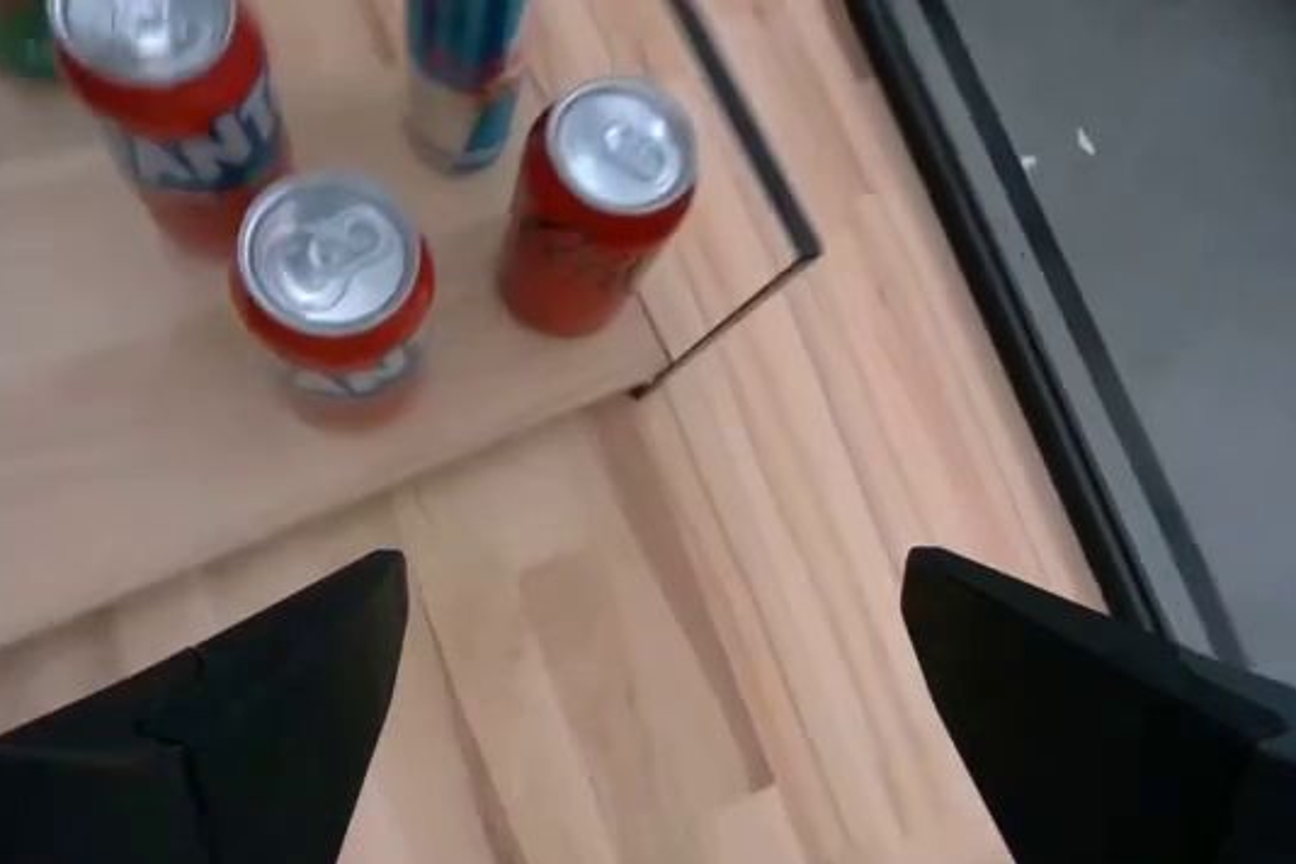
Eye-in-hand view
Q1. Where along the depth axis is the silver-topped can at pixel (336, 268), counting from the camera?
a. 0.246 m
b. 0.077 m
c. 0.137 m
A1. a

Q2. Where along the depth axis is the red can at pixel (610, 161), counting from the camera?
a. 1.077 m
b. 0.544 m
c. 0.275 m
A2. c

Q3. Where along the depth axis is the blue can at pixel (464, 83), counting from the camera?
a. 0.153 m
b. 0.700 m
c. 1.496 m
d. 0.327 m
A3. d

